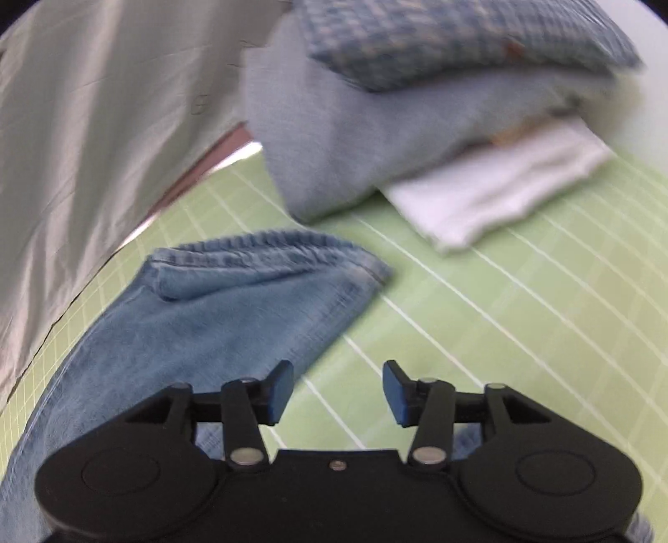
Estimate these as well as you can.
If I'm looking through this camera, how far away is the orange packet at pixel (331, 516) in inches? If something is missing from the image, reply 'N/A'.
N/A
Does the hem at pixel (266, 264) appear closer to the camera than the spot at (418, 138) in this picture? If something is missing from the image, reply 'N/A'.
nope
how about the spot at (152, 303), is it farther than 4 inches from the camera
yep
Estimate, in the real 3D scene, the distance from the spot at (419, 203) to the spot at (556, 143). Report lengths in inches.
5.2 inches
